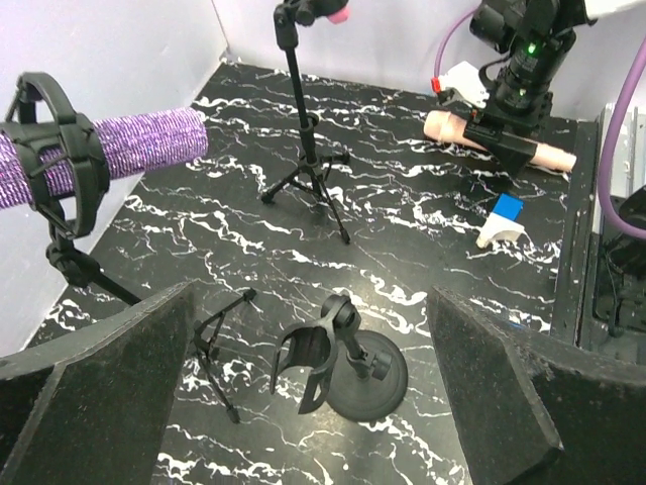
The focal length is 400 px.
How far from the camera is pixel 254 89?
0.80 m

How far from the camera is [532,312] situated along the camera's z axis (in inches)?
20.73

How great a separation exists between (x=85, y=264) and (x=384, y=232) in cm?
42.3

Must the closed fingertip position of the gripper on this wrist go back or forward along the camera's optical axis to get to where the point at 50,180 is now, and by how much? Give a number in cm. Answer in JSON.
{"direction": "forward", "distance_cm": 8.0}

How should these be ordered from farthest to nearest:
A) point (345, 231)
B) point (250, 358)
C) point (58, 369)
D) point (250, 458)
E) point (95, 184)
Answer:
point (345, 231) → point (250, 358) → point (250, 458) → point (95, 184) → point (58, 369)

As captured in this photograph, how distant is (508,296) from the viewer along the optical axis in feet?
1.77

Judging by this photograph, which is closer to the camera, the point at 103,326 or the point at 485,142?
the point at 103,326

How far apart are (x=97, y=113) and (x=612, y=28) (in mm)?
778

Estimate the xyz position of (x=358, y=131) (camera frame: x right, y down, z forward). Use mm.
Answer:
(78, -205, 711)

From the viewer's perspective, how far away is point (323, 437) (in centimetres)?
48.9

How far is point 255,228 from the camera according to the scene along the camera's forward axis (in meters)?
0.64

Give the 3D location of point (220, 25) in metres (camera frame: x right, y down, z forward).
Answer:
(-0.201, -0.465, 0.830)

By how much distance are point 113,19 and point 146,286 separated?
0.41 meters

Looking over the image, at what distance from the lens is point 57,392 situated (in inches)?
2.76

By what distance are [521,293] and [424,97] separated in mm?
398

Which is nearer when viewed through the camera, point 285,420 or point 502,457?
point 502,457

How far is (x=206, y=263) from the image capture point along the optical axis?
625mm

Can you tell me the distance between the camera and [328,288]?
580 mm

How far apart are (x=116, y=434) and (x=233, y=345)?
481 millimetres

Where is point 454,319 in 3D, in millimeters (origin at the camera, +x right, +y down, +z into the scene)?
(43, 23, 123)

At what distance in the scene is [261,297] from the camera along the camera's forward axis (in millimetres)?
586

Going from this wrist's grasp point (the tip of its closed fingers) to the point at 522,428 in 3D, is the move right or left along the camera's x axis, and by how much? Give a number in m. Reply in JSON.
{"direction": "right", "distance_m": 0.046}

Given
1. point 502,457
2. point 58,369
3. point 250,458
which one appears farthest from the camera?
point 250,458

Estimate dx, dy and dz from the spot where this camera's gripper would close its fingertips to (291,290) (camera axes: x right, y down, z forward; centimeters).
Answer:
(-3.4, 4.8, 43.6)

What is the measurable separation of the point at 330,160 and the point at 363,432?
16.61 inches

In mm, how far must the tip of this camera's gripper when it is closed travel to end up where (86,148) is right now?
153

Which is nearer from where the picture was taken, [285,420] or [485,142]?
[285,420]
